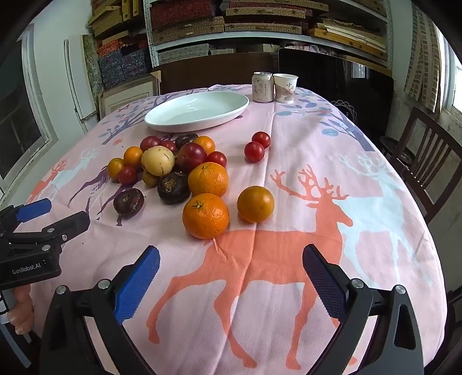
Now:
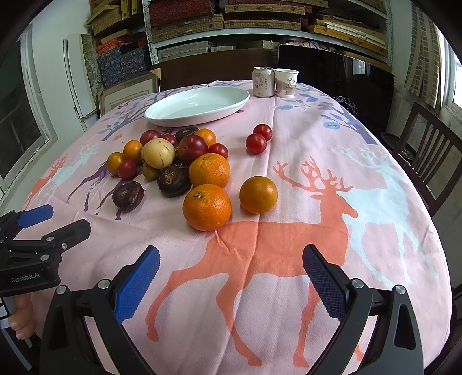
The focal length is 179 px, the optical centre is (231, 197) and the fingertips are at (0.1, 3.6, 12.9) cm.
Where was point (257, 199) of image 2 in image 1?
[254, 209]
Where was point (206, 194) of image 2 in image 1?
[205, 204]
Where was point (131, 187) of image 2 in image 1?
[132, 194]
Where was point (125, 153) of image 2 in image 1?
[125, 159]
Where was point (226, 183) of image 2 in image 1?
[224, 192]
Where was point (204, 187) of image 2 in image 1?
[203, 197]
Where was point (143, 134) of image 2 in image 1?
[143, 140]
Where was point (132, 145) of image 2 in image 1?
[133, 151]
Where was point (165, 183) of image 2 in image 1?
[164, 191]
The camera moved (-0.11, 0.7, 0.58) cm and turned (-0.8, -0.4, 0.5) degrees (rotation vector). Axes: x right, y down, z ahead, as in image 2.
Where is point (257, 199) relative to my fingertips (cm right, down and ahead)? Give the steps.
Same point in image 1: (254, 209)
Lens distortion: small
Without the rotation = (254, 209) rotated by (0.8, 0.4, -0.5) degrees = (255, 206)
Parallax in y = 206 - 199 = 7 px, too small to triangulate
Depth by eye ≈ 16.1 cm
Right of the camera = (x - centre x) * depth / focal length = (257 - 231) * 16.1 / 179 = 2.3 cm
Down from the camera = (y - centre y) * depth / focal length = (199 - 197) * 16.1 / 179 = 0.2 cm
From the fingertips = (right, down, depth) - fingertips = (2.3, 0.2, 16.1) - (0.1, 3.6, 12.9) = (2.2, -3.4, 3.2) cm
Would closing now pinch that exact spot? no
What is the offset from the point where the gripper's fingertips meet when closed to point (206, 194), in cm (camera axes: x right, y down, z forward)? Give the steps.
Same point in image 1: (205, 204)
Lens distortion: small
Without the rotation = (205, 204) rotated by (0.8, 0.4, -0.5) degrees = (206, 202)
Parallax in y = 202 - 194 = 8 px, too small to triangulate
Depth by eye ≈ 15.4 cm
Right of the camera = (x - centre x) * depth / focal length = (206 - 231) * 15.4 / 179 = -2.2 cm
Down from the camera = (y - centre y) * depth / focal length = (194 - 197) * 15.4 / 179 = -0.3 cm
From the fingertips = (right, down, depth) - fingertips = (-2.2, -0.3, 15.4) - (0.1, 3.6, 12.9) = (-2.3, -3.9, 2.5) cm
Would closing now pinch that exact spot? no
